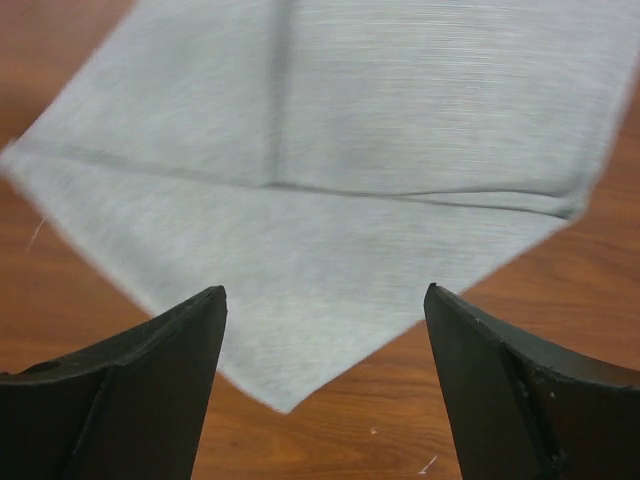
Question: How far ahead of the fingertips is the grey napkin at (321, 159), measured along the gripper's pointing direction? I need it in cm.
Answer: 10.0

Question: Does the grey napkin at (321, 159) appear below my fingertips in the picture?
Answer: no

